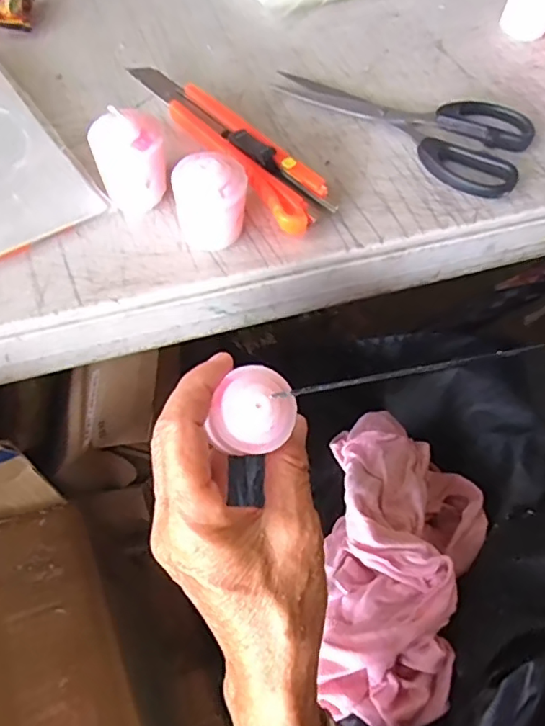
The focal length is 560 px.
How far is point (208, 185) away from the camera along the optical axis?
28.5 centimetres

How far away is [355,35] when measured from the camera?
0.420 m

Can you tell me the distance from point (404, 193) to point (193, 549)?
24.3cm

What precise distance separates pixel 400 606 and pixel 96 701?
235 mm

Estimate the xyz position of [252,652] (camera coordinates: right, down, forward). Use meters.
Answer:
(-0.008, 0.113, 0.218)

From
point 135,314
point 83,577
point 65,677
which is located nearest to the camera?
point 135,314

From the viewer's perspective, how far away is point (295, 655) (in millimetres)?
217

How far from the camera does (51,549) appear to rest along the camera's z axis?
0.454 m

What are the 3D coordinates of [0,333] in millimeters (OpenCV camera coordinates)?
(-139, -15, 285)

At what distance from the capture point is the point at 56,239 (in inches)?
12.21

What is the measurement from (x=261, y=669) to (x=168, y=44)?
40.9cm

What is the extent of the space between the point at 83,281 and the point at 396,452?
0.831 ft

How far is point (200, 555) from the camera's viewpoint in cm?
21.7

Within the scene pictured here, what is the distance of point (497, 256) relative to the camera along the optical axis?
0.362m

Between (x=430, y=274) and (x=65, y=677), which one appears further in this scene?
(x=65, y=677)

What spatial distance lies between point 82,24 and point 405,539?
0.442 m

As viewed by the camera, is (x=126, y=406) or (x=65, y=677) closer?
(x=65, y=677)

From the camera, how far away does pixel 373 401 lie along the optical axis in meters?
0.510

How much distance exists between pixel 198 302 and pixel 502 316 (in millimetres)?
747

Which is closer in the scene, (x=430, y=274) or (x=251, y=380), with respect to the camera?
(x=251, y=380)

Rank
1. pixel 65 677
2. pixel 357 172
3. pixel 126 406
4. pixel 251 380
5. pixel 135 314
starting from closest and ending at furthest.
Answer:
pixel 251 380 → pixel 135 314 → pixel 357 172 → pixel 65 677 → pixel 126 406

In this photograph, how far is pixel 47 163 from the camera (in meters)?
0.332

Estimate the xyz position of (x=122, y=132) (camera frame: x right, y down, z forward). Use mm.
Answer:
(-78, -120, 291)
